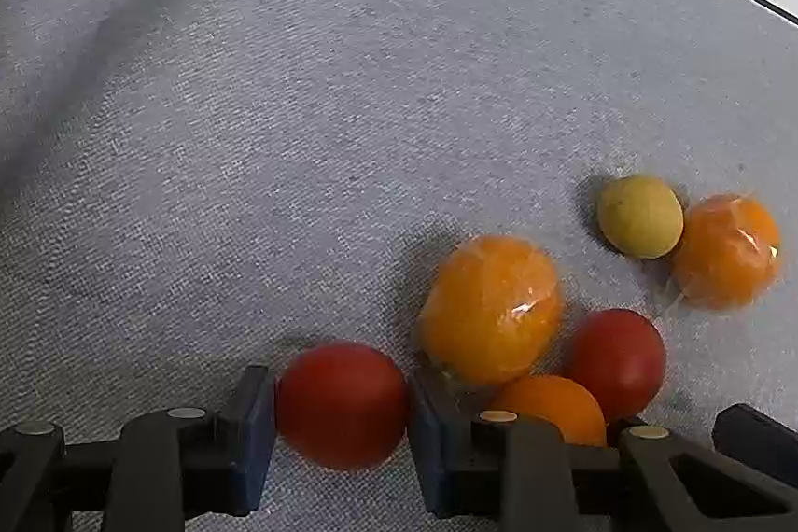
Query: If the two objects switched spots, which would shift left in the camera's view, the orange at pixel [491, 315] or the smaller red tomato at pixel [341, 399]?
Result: the orange
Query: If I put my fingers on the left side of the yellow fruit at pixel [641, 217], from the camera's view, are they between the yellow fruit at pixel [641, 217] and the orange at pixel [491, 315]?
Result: yes
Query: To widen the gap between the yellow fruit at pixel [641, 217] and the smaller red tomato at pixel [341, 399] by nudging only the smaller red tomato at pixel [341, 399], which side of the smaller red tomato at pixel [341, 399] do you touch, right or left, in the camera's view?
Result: right
